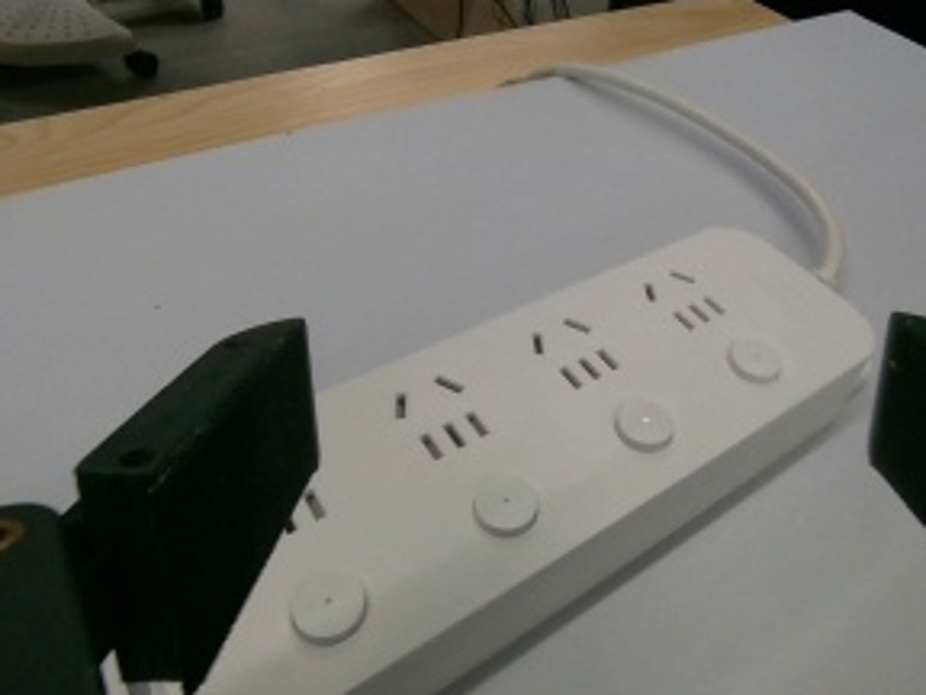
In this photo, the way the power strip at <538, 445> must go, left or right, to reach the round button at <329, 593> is left.
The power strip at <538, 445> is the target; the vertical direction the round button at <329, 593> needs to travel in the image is up.
